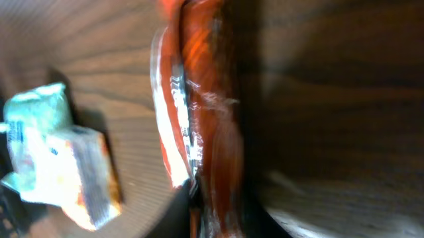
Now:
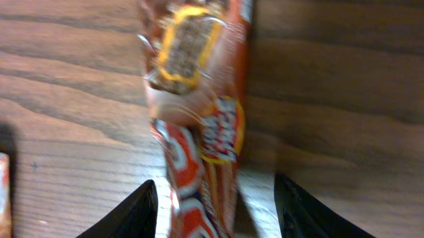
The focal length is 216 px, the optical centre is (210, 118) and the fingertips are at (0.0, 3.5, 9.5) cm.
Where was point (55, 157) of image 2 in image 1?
[126, 132]
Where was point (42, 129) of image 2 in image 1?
[114, 111]
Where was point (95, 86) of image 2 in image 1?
[132, 68]
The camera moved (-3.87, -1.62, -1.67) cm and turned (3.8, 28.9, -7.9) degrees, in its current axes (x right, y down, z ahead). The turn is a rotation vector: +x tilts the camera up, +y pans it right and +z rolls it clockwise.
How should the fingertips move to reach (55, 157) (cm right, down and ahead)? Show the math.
In image 1: (126, 132)
Lens distortion: small
Corrected for the turn = (126, 132) rotated by (-3.8, -28.9, 7.9) degrees = (-53, 129)
Disparity in x = -53 − 55 = -108 px
Pixels from centre = -53 − 210 = -263 px
Depth = (focal length × move right − pixels from centre × move ahead) / disparity = (216 × (-3.87) − (-263) × (-1.67)) / (-108) = (-835.92 − 439.21) / (-108) = -1275.13 / (-108) = 11.8 cm
Right of the camera = (x − centre x) × depth / focal length = (55 − 210) × 11.8 / 216 = -8.5 cm
Down from the camera = (y − centre y) × depth / focal length = (157 − 118) × 11.8 / 216 = 2.1 cm
Offset = (right, down, depth) − fingertips = (-8.5, 2.1, 11.8) − (0.0, 3.5, 9.5) = (-8.5, -1.4, 2.3) cm
Would the fingertips close on that exact spot? no
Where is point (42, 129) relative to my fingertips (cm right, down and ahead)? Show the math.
In image 1: (114, 111)
Lens distortion: small
Corrected for the turn = (114, 111) rotated by (-3.8, -28.9, 7.9) degrees = (-72, 96)
Disparity in x = -72 − 42 = -114 px
Pixels from centre = -72 − 210 = -282 px
Depth = (focal length × move right − pixels from centre × move ahead) / disparity = (216 × (-3.87) − (-282) × (-1.67)) / (-114) = (-835.92 − 470.94) / (-114) = -1306.86 / (-114) = 11.5 cm
Right of the camera ≈ -9.1 cm
Down from the camera ≈ 0.6 cm
Offset = (right, down, depth) − fingertips = (-9.1, 0.6, 11.5) − (0.0, 3.5, 9.5) = (-9.1, -2.9, 2.0) cm
Would the fingertips close on that exact spot? no
